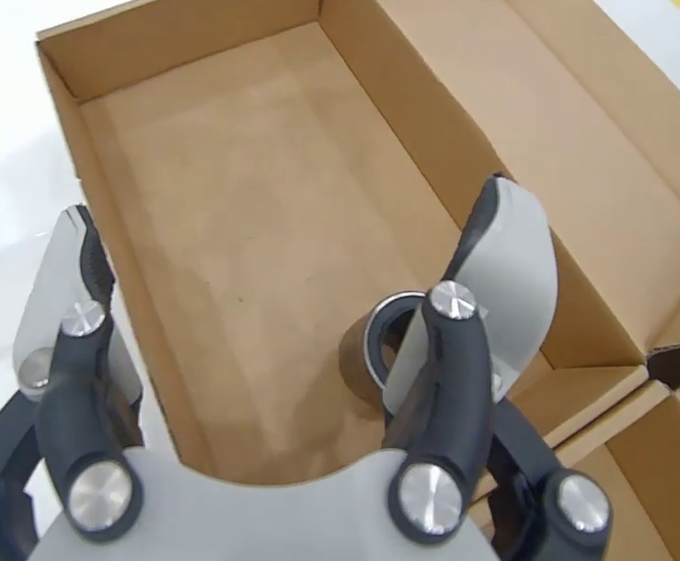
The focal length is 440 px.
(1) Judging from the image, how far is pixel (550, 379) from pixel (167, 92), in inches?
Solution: About 12.3 in
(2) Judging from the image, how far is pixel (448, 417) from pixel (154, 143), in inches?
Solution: About 10.9 in
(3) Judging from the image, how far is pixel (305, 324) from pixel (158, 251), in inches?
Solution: About 4.0 in
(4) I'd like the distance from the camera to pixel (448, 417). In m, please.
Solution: About 0.077 m
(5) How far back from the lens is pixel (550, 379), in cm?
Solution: About 27.8 cm
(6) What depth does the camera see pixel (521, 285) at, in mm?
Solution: About 95 mm
